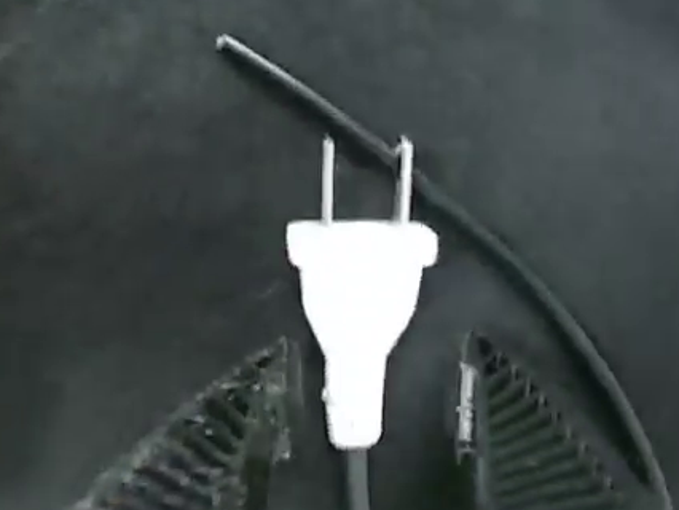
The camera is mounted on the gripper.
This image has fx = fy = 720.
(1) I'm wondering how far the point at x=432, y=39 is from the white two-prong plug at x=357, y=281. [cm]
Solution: roughly 4.2 centimetres
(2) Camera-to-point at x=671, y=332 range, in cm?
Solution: roughly 13.1 centimetres
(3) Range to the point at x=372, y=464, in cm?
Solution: roughly 13.0 centimetres
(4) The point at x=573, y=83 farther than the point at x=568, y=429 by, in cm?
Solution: roughly 2.0 centimetres
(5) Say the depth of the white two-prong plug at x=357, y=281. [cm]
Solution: roughly 11.7 centimetres
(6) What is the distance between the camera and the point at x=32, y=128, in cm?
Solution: roughly 11.9 centimetres
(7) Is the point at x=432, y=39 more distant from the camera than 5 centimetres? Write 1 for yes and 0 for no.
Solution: 1
